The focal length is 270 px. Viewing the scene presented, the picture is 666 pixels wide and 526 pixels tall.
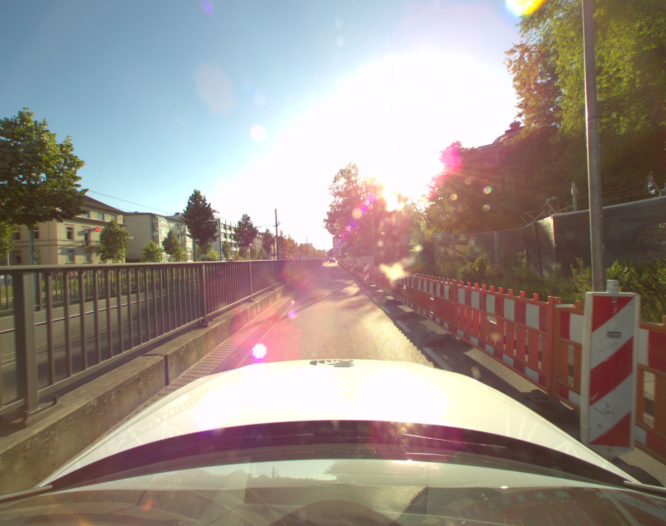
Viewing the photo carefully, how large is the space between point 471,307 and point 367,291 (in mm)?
8453

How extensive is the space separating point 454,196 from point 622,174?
66.0 ft

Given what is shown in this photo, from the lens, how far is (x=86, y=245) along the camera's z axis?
148 feet

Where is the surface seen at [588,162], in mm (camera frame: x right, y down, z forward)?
(4455, -1739, 4742)

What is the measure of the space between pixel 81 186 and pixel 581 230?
15.0 metres

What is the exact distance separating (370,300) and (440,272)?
6.16 metres

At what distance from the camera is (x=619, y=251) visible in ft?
20.0

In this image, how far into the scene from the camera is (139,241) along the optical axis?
6059 centimetres

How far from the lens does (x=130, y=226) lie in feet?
199

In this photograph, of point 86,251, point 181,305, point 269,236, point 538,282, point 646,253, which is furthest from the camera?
point 86,251

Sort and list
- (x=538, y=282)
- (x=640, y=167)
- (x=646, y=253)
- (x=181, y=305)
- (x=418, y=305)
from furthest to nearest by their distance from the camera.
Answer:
(x=640, y=167) > (x=538, y=282) > (x=418, y=305) > (x=646, y=253) > (x=181, y=305)

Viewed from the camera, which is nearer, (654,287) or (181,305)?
(181,305)

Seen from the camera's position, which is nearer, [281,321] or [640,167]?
[281,321]

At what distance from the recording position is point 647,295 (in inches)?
185

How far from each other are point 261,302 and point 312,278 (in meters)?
12.9

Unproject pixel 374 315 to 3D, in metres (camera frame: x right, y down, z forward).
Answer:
(1.13, 1.40, 7.32)

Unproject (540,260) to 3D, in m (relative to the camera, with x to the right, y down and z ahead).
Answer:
(7.22, -0.10, 9.50)

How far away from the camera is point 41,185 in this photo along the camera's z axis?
297 inches

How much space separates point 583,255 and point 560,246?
71cm

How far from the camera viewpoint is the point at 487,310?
3902 millimetres

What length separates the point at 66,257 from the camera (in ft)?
136

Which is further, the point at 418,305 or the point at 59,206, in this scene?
the point at 59,206

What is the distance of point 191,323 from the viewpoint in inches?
151
